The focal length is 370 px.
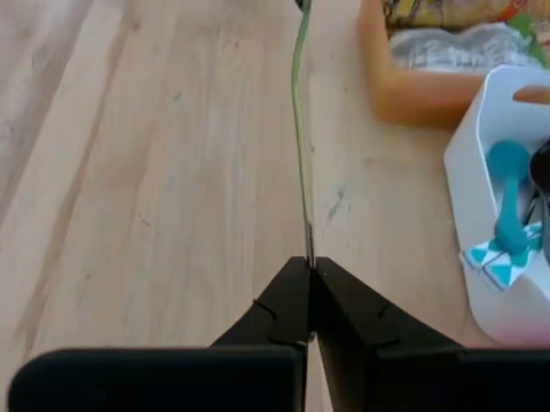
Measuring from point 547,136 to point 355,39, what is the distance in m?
0.209

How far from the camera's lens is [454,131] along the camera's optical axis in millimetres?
348

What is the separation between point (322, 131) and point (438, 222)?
12.7 centimetres

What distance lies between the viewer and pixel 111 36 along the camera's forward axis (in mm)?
379

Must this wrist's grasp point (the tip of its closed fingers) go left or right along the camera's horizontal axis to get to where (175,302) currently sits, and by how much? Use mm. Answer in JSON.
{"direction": "left", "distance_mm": 78}

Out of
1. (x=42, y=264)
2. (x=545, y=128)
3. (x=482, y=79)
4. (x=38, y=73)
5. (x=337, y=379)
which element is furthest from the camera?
(x=38, y=73)

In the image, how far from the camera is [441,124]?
1.121 ft

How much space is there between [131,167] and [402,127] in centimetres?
24.6

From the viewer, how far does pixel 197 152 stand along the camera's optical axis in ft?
1.042

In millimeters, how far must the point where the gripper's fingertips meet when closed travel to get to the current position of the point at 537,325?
178

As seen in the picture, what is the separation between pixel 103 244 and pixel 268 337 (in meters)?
0.245

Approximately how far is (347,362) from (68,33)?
0.432 m

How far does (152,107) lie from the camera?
0.338m

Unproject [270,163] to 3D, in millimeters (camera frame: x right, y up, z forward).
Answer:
(-4, 37, 318)

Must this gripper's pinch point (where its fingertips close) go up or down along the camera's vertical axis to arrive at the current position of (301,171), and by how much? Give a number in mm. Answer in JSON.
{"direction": "up", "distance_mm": 48}

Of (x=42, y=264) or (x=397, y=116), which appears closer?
(x=42, y=264)

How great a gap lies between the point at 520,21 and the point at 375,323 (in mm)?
405

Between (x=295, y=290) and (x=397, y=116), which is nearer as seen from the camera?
(x=295, y=290)

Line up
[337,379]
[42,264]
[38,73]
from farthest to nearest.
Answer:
[38,73], [42,264], [337,379]

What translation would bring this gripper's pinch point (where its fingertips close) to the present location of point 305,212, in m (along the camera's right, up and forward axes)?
(0.014, 0.014, 0.184)

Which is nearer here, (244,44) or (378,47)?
(378,47)

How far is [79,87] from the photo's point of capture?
343 mm

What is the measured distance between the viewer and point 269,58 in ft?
1.247

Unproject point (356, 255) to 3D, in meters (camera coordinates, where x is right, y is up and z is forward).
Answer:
(0.062, -0.038, 0.283)

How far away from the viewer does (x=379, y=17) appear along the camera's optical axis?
324 millimetres

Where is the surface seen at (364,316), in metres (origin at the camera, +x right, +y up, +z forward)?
(0.017, -0.021, 0.069)

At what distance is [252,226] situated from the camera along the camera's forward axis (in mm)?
289
